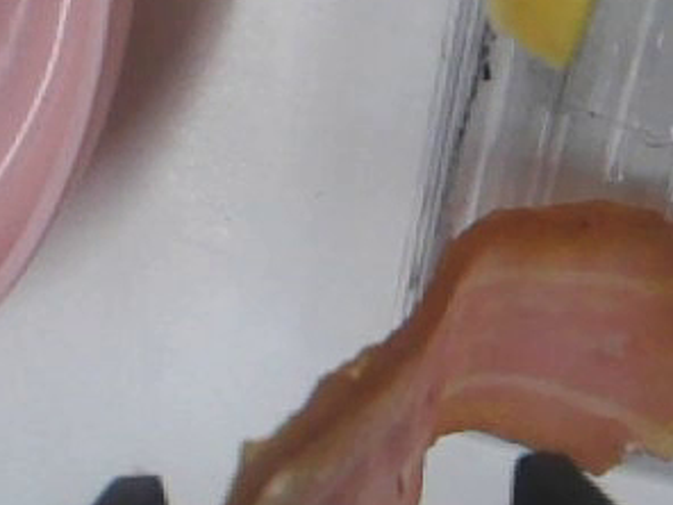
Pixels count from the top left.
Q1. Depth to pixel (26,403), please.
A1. The depth is 8.8 inches.

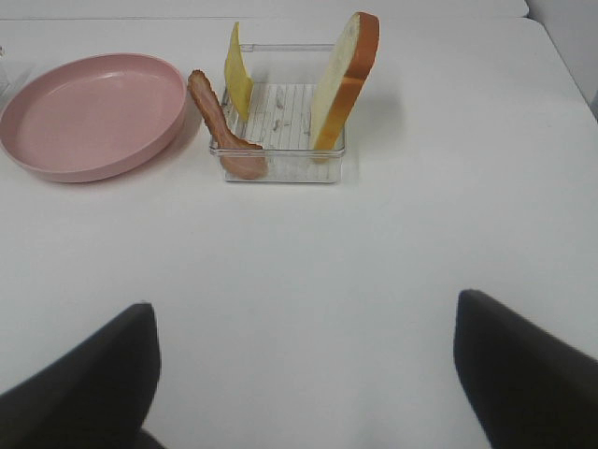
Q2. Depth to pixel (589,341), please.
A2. The depth is 14.2 inches.

